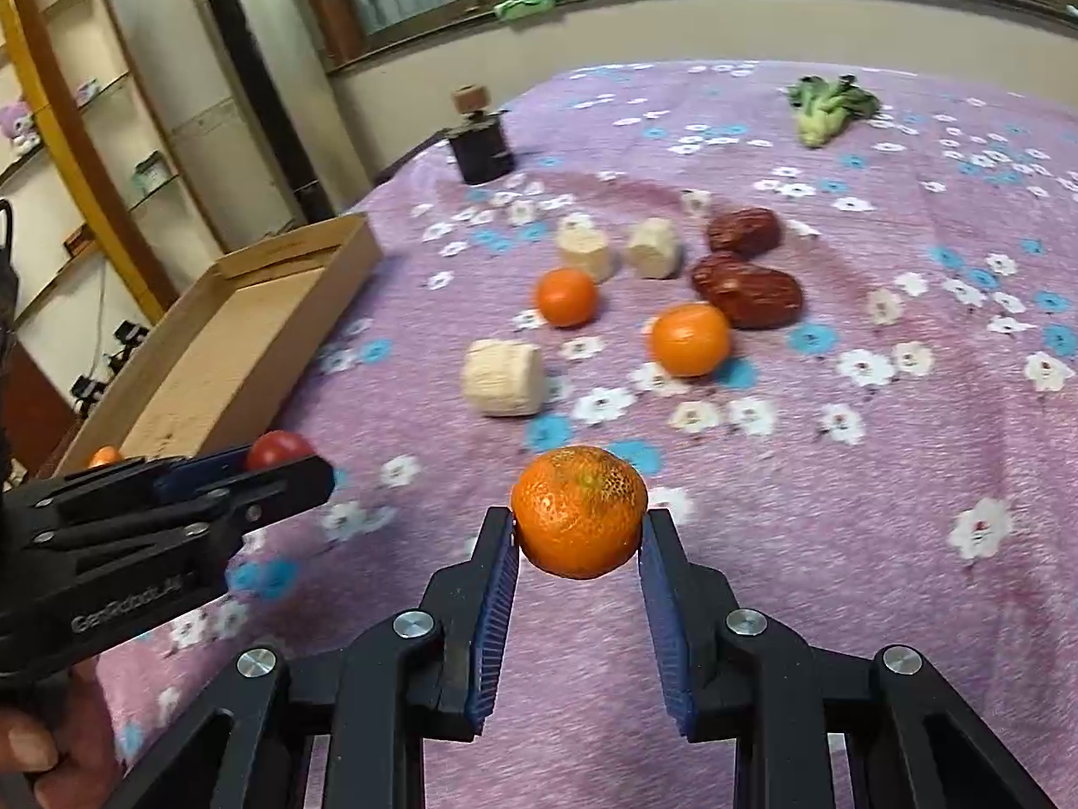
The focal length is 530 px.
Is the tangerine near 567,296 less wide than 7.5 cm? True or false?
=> True.
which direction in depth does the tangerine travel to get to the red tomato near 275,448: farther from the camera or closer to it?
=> Closer.
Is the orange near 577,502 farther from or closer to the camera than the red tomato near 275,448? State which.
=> Closer.
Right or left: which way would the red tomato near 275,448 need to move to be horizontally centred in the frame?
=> Right.
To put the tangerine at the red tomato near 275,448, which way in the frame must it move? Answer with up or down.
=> Down.
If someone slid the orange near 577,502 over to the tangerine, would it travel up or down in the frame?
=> Up.
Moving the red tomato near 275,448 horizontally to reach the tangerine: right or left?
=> Right.
